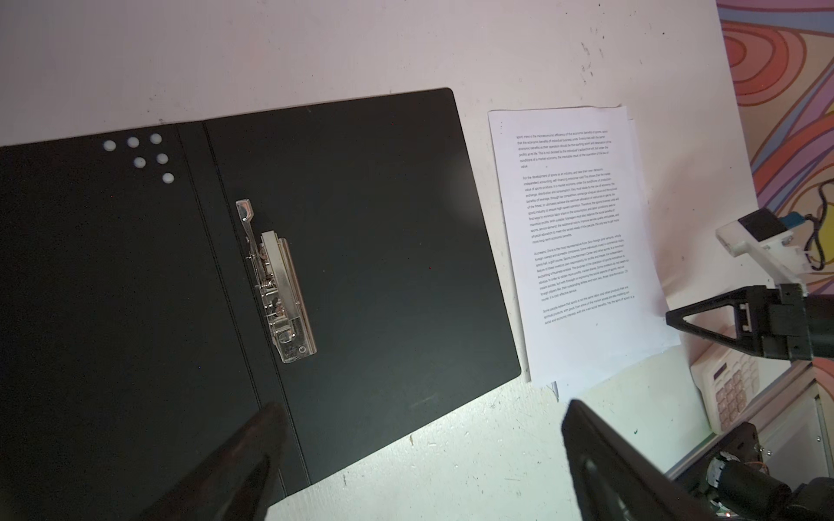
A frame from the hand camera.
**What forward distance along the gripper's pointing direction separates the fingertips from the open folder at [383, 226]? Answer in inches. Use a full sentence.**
The forward offset of the open folder at [383, 226] from the gripper's fingertips along the gripper's axis is 8.2 in.

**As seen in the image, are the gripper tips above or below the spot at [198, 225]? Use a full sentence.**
The gripper tips appear below the spot at [198, 225] in the image.

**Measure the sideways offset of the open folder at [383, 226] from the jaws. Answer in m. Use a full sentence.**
The TCP must translate sideways to align with the open folder at [383, 226], by 0.032 m to the left.

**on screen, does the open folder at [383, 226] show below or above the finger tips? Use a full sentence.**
The open folder at [383, 226] appears above the finger tips in the 2D image.

